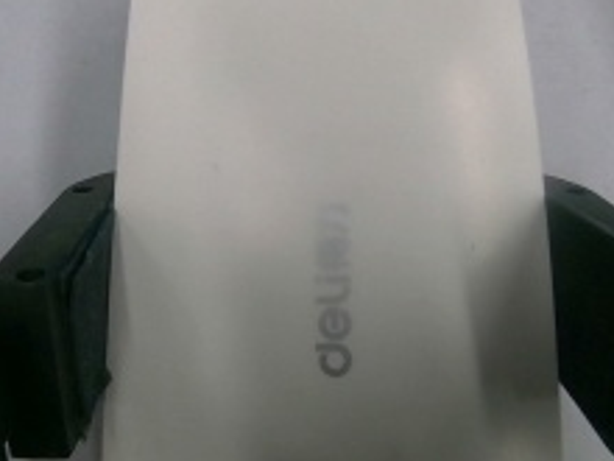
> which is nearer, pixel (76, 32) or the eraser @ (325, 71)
the eraser @ (325, 71)
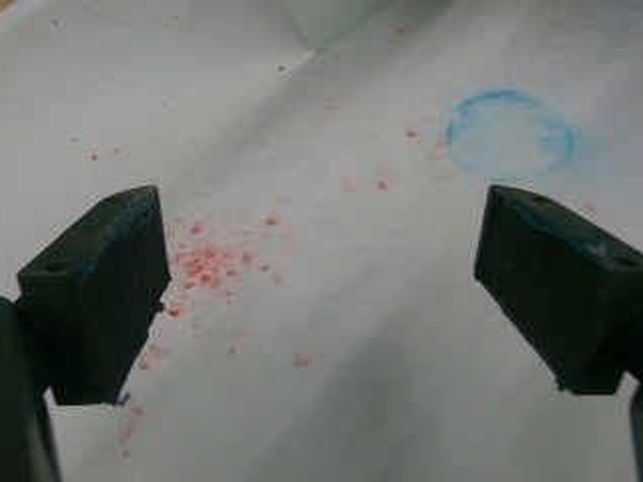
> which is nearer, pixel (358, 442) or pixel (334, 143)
pixel (358, 442)
